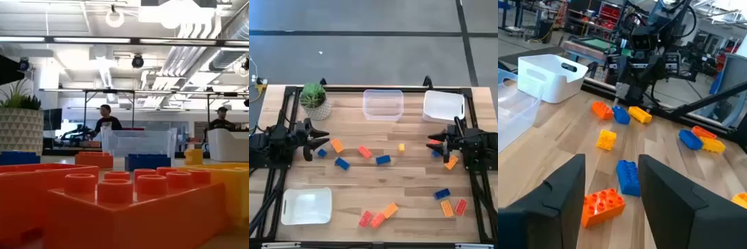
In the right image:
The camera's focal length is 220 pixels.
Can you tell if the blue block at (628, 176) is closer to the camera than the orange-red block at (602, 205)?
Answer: No
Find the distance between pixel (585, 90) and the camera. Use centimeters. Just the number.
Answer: 74.6
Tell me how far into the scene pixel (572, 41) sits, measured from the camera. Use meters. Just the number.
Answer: 1.717
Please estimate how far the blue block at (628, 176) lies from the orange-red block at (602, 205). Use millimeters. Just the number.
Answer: 87
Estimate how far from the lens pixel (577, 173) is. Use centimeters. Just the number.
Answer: 8.1
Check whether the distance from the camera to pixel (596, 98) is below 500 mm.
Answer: No
